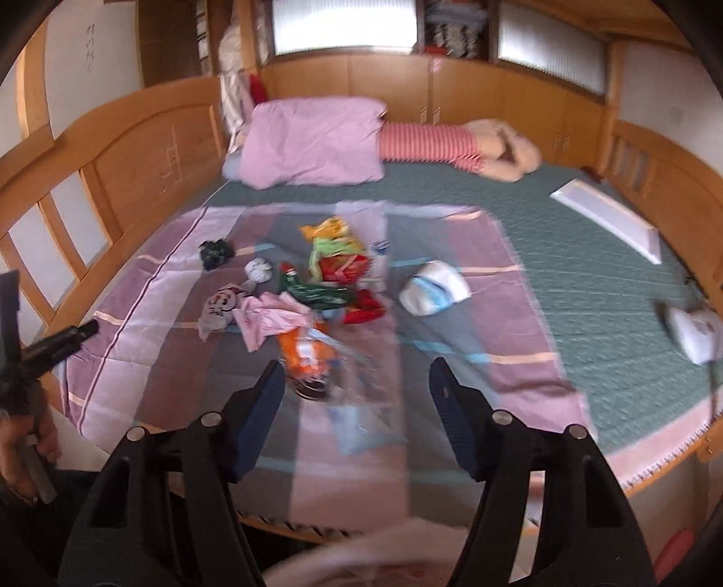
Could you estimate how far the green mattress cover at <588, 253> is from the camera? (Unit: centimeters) 54.3 cm
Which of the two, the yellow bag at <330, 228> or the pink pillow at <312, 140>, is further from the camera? the pink pillow
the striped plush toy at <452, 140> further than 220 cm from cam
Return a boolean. false
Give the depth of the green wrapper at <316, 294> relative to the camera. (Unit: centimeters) 38.6 cm
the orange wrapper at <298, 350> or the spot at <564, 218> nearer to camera the orange wrapper at <298, 350>
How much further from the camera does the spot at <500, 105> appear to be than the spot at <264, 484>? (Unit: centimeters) 74.3 cm
